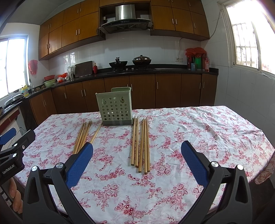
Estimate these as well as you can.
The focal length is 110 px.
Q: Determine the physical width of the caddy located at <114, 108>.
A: 125 millimetres.
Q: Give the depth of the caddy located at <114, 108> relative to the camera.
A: 382 millimetres.
